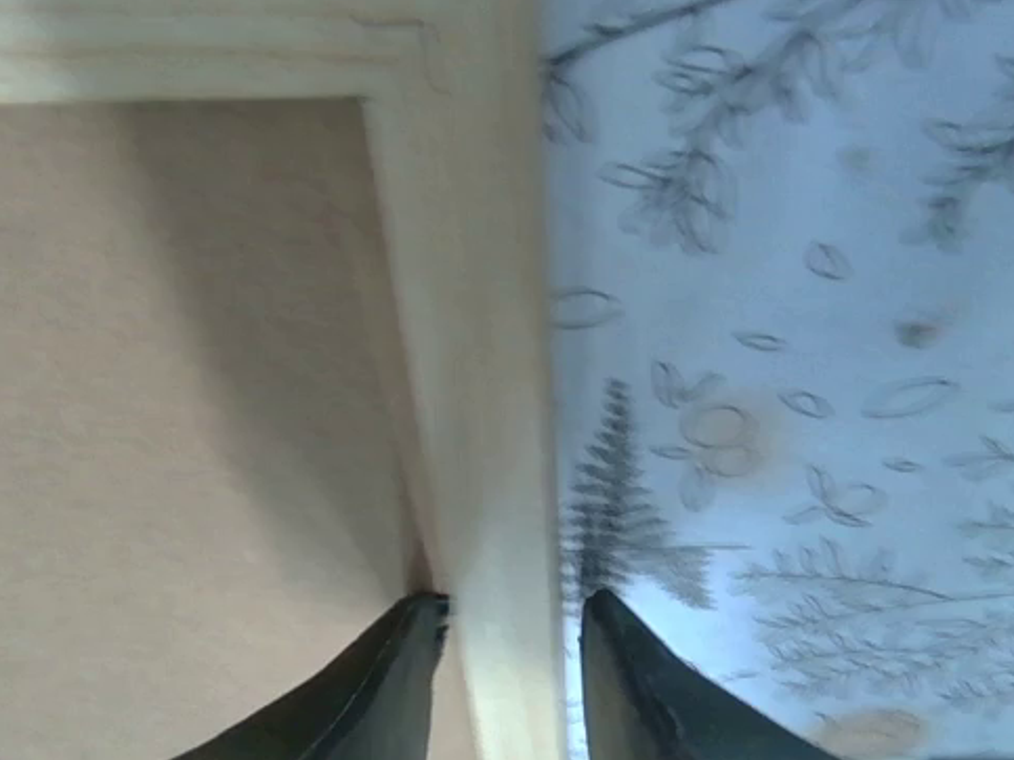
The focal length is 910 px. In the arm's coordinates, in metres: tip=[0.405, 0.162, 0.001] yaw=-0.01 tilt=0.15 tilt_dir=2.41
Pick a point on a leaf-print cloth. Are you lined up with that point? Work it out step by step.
Leaf-print cloth: pixel (880, 171)
Where the gripper would land: (506, 591)
Offset right in the image ≈ 0.041 m
Offset up in the image ≈ 0.075 m
Image right, in the arm's axes = (cos(yaw), sin(yaw)) = (cos(-0.01), sin(-0.01)) = (1.000, -0.010)
Image up, in the arm's axes = (-sin(yaw), cos(yaw)) = (0.010, 1.000)
Move = offset right × image right + offset up × image up = 0.041 × (1.000, -0.010) + 0.075 × (0.010, 1.000) = (0.042, 0.075) m
Target = tip + move = (0.405, 0.162) + (0.042, 0.075) = (0.447, 0.237) m
Distance to move = √(0.042² + 0.075²) = 0.086 m
Lined up (within 0.02 m)? 0.086 ≥ 0.02, so no
